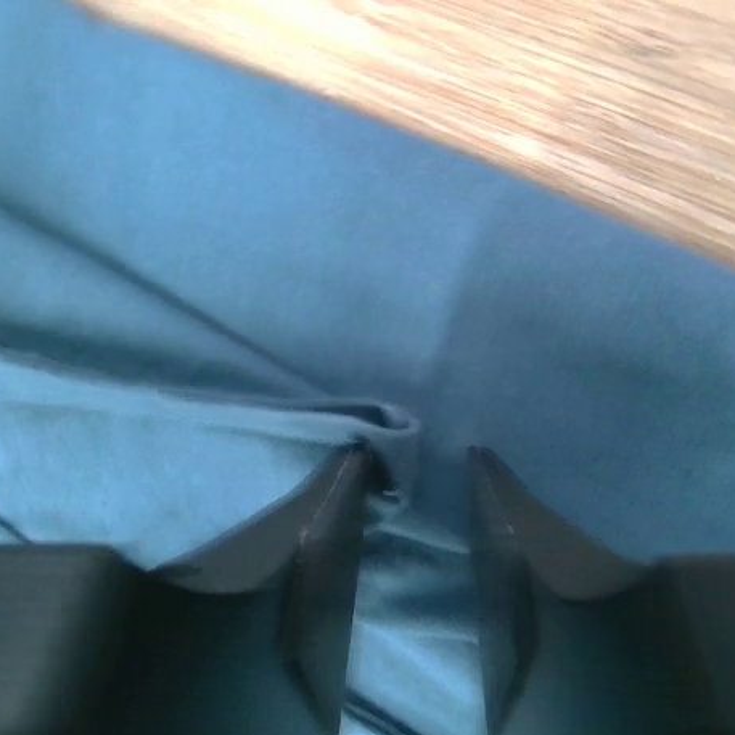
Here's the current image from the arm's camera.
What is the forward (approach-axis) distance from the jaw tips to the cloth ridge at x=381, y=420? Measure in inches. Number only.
0.4
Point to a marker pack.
No marker pack visible
